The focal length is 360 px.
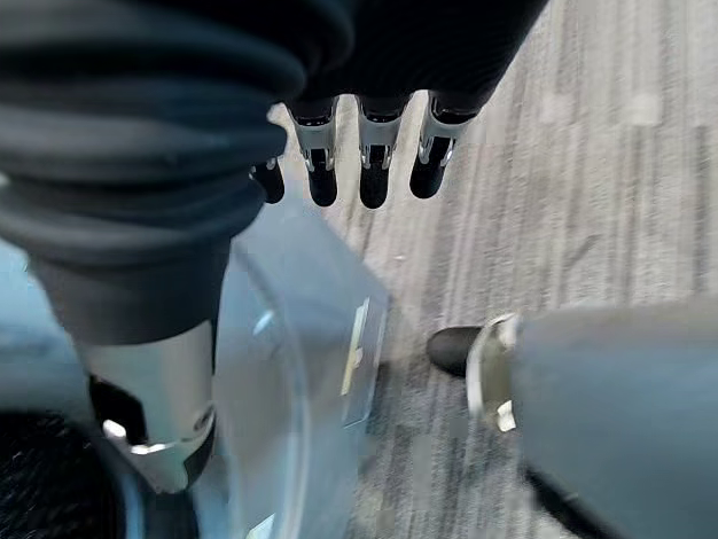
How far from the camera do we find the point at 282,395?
0.704 feet

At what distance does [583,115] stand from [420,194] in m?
0.510

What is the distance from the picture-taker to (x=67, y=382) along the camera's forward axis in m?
0.108

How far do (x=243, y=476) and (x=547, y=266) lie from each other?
17.79 inches

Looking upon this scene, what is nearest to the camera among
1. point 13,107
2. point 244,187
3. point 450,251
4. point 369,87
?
point 13,107

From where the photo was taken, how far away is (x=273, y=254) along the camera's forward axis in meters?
0.196

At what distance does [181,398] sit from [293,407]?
17.2cm

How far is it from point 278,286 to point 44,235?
15.9cm

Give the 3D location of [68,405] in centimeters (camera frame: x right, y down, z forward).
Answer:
(-9.4, 4.4, 11.0)

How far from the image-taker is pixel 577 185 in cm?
52.3

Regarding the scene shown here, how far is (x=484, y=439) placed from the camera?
0.443 meters

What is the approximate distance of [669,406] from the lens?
8.8 cm

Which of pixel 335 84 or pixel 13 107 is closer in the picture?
pixel 13 107

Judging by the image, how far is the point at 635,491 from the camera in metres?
0.094

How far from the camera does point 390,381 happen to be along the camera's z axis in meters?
0.486

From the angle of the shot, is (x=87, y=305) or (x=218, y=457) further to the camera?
(x=218, y=457)

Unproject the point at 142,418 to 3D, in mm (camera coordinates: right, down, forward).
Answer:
(-40, 27, 64)

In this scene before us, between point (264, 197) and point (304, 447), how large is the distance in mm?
226

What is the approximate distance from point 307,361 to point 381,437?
282mm

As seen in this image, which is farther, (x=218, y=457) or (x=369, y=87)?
(x=218, y=457)

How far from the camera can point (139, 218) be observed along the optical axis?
0.151ft

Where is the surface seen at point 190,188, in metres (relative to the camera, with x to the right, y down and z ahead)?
(-0.024, -0.011, 0.050)

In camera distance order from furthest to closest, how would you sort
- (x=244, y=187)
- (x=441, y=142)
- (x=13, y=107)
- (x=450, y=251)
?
1. (x=450, y=251)
2. (x=441, y=142)
3. (x=244, y=187)
4. (x=13, y=107)
